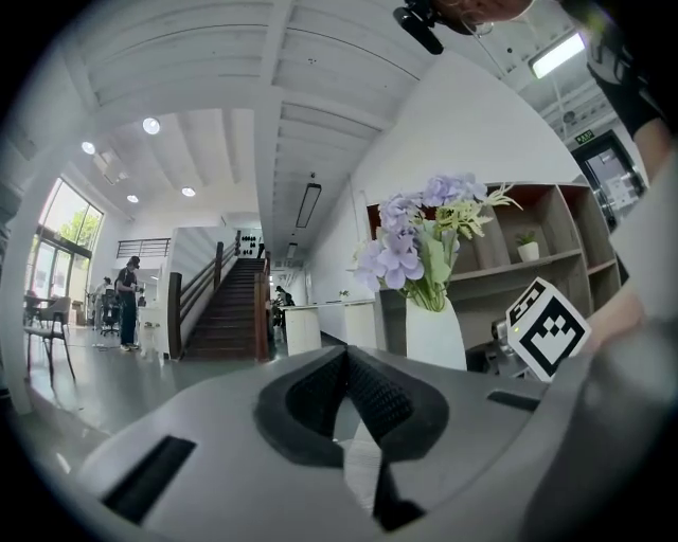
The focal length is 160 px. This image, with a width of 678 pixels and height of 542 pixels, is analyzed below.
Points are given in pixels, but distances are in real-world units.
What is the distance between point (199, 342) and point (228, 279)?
84.66 inches

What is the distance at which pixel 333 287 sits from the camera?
288.7 centimetres

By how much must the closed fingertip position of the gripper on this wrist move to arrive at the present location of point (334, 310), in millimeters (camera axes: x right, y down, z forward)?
(-144, 670, 2687)

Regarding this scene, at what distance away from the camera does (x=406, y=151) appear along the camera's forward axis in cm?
115.4

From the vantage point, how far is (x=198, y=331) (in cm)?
207.3

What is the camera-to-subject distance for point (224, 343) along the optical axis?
6.754 feet

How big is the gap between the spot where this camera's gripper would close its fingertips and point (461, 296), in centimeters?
42.1

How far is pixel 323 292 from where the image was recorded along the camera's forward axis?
11.452 feet

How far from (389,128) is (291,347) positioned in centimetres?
256.6

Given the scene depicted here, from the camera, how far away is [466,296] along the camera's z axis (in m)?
0.376

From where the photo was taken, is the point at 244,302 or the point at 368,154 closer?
the point at 368,154

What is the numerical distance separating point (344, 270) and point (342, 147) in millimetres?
1673

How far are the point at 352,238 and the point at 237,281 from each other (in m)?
3.394

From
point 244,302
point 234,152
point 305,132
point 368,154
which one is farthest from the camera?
point 234,152

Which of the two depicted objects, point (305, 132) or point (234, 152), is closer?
point (305, 132)

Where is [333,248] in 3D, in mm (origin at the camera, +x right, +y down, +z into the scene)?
(-157, -399, 2852)

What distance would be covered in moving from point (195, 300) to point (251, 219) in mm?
4889

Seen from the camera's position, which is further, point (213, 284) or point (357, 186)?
point (213, 284)

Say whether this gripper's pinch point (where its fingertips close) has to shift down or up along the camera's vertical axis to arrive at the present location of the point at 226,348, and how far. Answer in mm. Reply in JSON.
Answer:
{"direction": "down", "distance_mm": 1149}

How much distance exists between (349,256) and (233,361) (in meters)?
2.225

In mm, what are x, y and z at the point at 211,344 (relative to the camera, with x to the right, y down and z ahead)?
(-2052, 1172, 1968)

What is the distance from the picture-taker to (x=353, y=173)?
6.793ft

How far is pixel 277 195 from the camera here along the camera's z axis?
2.361 meters

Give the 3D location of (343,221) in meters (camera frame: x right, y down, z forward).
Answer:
(0.029, -0.757, 2.420)

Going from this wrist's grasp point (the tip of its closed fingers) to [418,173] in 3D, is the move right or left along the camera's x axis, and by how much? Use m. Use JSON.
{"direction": "right", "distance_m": 0.597}

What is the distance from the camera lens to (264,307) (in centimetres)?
217.9

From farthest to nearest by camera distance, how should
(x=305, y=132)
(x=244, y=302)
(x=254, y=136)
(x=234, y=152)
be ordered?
(x=234, y=152) > (x=244, y=302) > (x=305, y=132) > (x=254, y=136)
